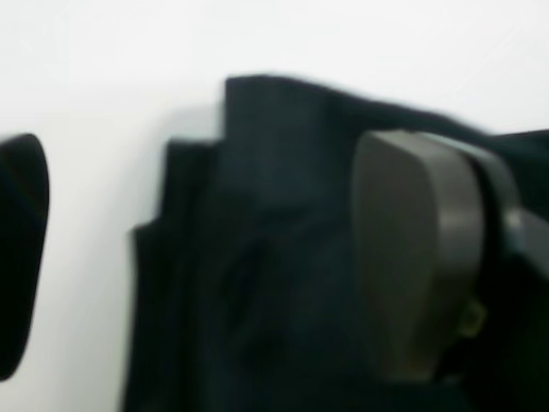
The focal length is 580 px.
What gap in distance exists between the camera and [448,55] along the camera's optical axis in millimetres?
199

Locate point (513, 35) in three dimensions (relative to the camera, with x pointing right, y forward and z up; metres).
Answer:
(0.077, 0.197, 0.056)

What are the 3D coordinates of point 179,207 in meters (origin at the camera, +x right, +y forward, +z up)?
(-0.033, 0.194, -0.001)

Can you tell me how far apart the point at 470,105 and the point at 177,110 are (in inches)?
3.92

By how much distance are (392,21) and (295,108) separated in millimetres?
47

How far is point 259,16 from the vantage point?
8.28 inches

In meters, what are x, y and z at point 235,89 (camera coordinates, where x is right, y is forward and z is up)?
(-0.014, 0.193, 0.039)

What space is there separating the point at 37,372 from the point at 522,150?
0.586 ft

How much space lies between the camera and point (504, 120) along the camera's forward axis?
0.194 metres

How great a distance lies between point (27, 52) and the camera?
0.728 feet

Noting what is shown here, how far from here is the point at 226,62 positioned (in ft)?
0.684

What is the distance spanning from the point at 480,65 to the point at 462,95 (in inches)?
0.45

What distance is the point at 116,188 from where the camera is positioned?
0.677 ft

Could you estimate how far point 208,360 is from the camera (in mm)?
176

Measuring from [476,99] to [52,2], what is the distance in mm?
164

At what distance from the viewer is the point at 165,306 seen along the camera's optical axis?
0.615ft

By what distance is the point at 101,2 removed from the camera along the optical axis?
220mm

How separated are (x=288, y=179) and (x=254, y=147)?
1.6cm
